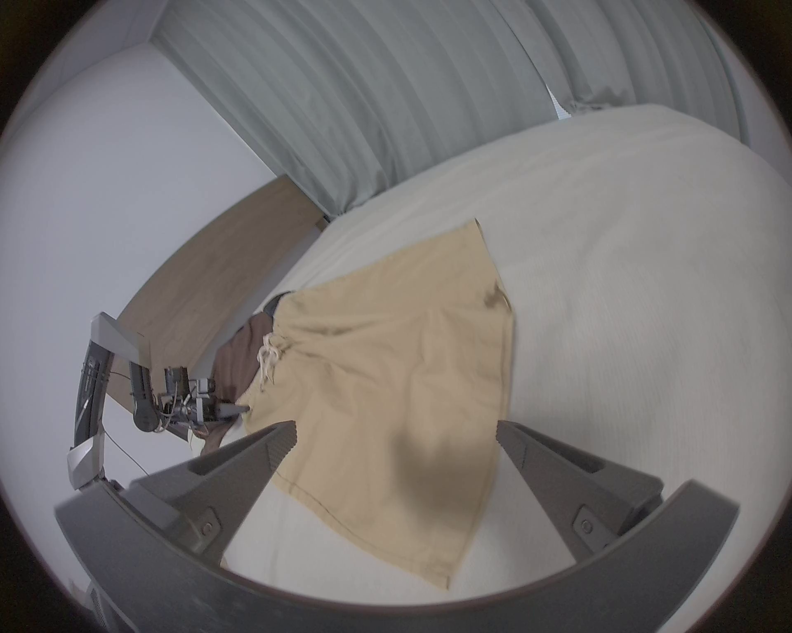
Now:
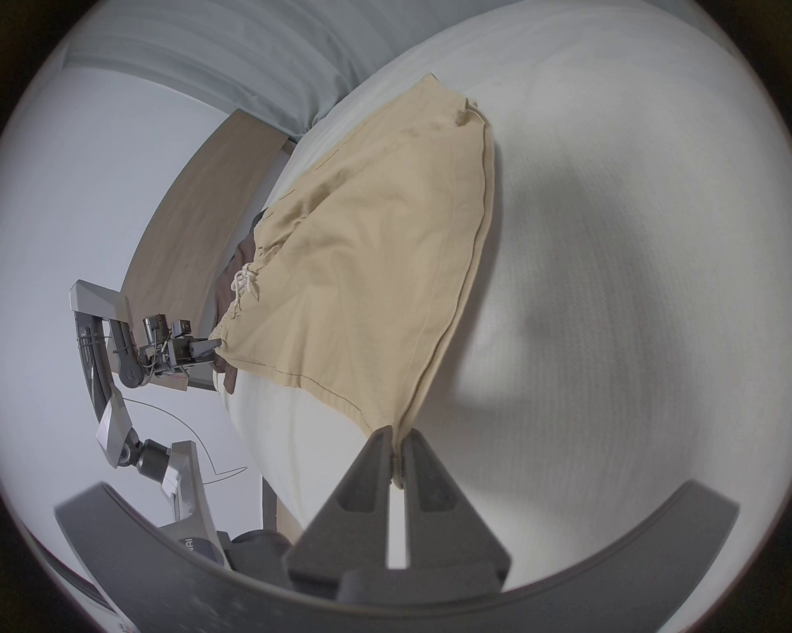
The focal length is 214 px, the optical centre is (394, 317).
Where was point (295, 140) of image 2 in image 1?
[328, 219]
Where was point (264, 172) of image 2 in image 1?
[293, 243]
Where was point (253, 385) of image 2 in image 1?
hidden
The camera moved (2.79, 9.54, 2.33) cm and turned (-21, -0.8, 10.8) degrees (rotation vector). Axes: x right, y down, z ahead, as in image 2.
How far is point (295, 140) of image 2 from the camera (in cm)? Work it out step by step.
In image 1: (328, 219)
Lens distortion: too large to triangulate
Depth ≈ 102.1 cm
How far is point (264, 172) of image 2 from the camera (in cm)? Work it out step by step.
In image 1: (293, 243)
Lens distortion: too large to triangulate
Depth ≈ 91.7 cm
